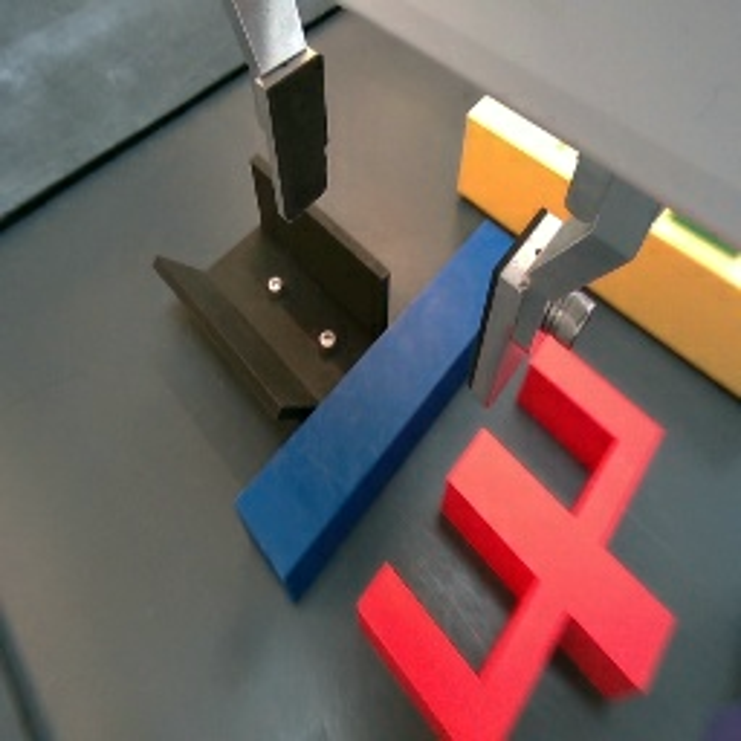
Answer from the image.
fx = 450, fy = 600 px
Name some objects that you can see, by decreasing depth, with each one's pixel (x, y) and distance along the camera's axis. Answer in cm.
black metal bracket: [293, 305]; 29.8 cm
yellow block: [684, 290]; 25.9 cm
blue rectangular block: [299, 507]; 20.6 cm
red plastic block: [571, 591]; 19.5 cm

